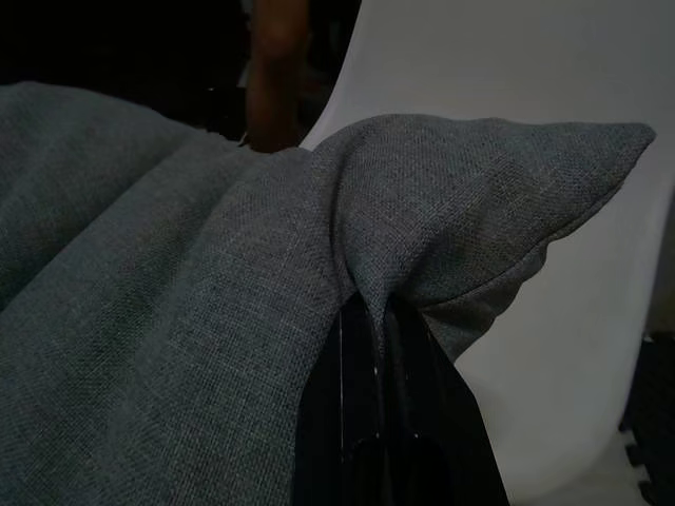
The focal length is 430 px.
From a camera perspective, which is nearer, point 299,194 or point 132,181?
point 299,194

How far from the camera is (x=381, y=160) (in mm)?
120

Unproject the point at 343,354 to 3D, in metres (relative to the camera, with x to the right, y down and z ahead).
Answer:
(0.002, 0.022, 0.085)

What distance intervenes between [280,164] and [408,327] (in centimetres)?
6.8

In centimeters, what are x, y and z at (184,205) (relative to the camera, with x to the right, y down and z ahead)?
(-4.7, -1.2, 13.5)

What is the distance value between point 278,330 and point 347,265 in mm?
25

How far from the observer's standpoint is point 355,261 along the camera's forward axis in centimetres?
10.7

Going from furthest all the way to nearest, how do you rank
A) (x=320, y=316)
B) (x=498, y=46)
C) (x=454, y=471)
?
(x=498, y=46) → (x=320, y=316) → (x=454, y=471)

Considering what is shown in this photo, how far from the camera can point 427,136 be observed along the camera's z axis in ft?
0.402

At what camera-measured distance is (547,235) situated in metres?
0.112

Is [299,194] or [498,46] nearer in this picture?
[299,194]

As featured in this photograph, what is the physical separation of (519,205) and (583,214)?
1.8 cm

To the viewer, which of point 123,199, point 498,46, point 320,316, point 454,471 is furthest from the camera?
point 498,46

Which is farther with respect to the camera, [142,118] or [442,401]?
[142,118]

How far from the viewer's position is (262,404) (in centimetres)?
8.7

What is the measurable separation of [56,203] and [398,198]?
11.3cm

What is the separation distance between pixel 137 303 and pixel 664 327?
97.0cm

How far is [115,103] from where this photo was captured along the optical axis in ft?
0.580

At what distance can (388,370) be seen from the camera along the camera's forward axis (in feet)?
0.271

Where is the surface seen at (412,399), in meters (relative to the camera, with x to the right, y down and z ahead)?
(0.013, 0.026, 0.071)

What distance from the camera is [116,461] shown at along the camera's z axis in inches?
3.46

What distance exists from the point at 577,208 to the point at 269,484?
96mm

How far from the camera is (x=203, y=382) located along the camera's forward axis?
9.1cm
